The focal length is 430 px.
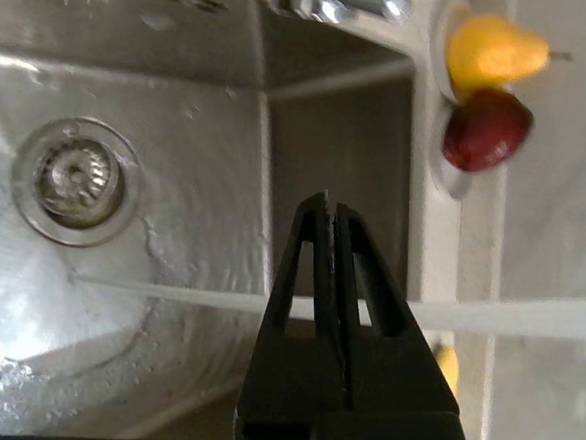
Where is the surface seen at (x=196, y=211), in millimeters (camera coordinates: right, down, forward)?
(-117, -10, 513)

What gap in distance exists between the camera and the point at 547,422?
19.74 inches

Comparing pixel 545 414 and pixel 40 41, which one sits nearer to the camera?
pixel 40 41

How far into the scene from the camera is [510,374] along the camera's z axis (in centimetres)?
52.5

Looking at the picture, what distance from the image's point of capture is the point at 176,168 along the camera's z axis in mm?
496

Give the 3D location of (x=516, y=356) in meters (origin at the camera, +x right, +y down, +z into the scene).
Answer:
(0.272, 0.166, 0.519)

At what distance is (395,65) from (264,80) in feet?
0.504

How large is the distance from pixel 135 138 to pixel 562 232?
485 millimetres

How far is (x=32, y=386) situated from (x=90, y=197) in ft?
0.609

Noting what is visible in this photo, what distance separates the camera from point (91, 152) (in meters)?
0.433

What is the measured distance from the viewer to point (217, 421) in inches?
18.83

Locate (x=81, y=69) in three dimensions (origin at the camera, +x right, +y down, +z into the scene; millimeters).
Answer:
(-208, -148, 415)

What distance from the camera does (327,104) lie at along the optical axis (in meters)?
0.516

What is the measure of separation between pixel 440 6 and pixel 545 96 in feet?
0.512

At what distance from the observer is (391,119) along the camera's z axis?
1.526 feet

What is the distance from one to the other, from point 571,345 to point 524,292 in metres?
0.074

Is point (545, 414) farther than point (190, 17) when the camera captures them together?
Yes

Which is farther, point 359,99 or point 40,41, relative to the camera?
point 359,99

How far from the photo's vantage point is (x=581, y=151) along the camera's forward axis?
1.524ft

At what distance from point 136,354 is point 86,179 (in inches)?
7.52

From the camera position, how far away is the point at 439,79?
0.464 metres
